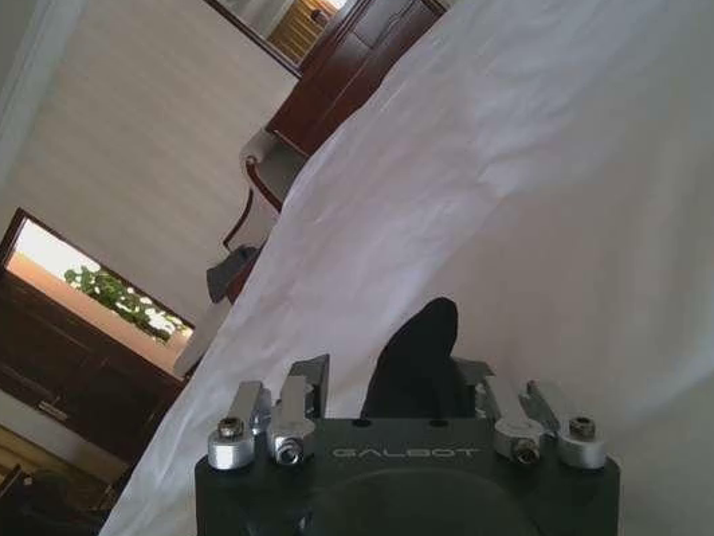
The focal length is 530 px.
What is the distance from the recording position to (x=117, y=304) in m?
4.779

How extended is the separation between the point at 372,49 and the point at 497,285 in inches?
108.23

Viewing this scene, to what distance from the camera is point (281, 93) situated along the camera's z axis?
340.0 cm

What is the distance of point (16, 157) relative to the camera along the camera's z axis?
3900mm

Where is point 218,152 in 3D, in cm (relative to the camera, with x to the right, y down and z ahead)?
(-97.5, -81.3, 368.3)

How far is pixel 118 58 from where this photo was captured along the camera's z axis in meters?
3.420

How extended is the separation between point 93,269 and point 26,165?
1.016 m

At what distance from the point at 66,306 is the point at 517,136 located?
5.155m

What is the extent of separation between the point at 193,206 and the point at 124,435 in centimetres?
212.8

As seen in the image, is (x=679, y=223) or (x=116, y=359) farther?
(x=116, y=359)

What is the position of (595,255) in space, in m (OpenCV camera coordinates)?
(0.093, -0.005, 0.204)

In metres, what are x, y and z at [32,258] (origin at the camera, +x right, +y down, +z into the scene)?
(-2.799, -0.082, 4.540)

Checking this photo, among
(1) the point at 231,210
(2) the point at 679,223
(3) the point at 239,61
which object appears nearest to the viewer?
(2) the point at 679,223

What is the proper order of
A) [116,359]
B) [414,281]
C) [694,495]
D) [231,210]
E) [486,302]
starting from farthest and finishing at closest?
[116,359], [231,210], [414,281], [486,302], [694,495]

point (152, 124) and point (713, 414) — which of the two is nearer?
point (713, 414)

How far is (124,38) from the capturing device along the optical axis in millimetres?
3346

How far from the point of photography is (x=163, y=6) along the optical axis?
321.4 centimetres

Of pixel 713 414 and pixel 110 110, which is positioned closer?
pixel 713 414

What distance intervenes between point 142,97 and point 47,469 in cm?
299.0

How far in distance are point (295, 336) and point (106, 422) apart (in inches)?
184.33

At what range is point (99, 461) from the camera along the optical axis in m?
4.438

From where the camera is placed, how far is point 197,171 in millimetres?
3780

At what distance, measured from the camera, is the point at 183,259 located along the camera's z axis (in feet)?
13.773
